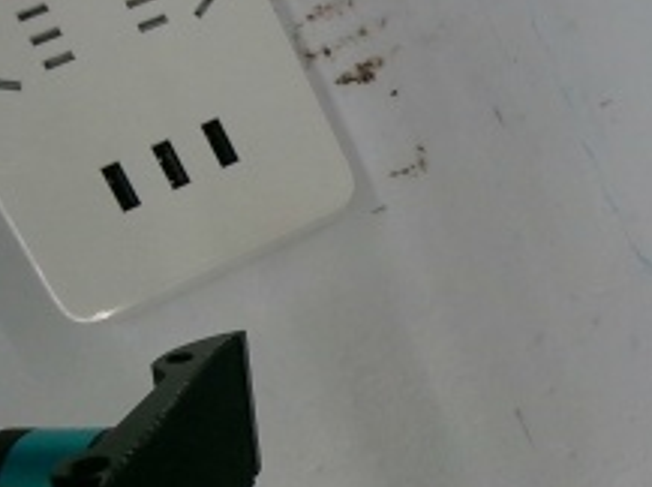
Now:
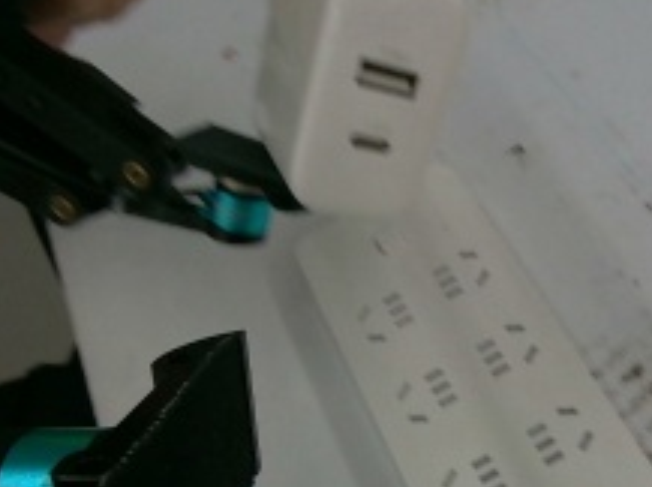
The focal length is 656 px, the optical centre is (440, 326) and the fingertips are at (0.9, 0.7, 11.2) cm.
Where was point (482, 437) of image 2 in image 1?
out of view
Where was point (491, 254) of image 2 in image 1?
out of view
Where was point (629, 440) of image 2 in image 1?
[275, 25]
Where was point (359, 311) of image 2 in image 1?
out of view
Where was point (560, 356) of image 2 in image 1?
out of view
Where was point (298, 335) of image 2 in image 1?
out of view
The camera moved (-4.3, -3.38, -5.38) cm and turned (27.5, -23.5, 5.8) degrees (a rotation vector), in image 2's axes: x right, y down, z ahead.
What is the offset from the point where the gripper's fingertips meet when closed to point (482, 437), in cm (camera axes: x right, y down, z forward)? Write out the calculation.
Match in image 1: out of view, so can't triangulate
Depth by eye ≈ 26.0 cm
Right of the camera = (x - centre x) * depth / focal length = (482 - 440) * 26.0 / 656 = 1.7 cm
Down from the camera = (y - centre y) * depth / focal length = (437 - 326) * 26.0 / 656 = 4.4 cm
Offset = (right, down, depth) - fingertips = (1.7, 4.4, 26.0) - (0.9, 0.7, 11.2) = (0.8, 3.7, 14.8) cm
Between the fingers? no
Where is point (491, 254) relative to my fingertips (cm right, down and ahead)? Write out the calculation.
Match in image 1: out of view, so can't triangulate
Depth by eye ≈ 29.3 cm
Right of the camera = (x - centre x) * depth / focal length = (491 - 440) * 29.3 / 656 = 2.3 cm
Down from the camera = (y - centre y) * depth / focal length = (254 - 326) * 29.3 / 656 = -3.2 cm
Offset = (right, down, depth) - fingertips = (2.3, -3.2, 29.3) - (0.9, 0.7, 11.2) = (1.4, -3.9, 18.1) cm
Between the fingers? no
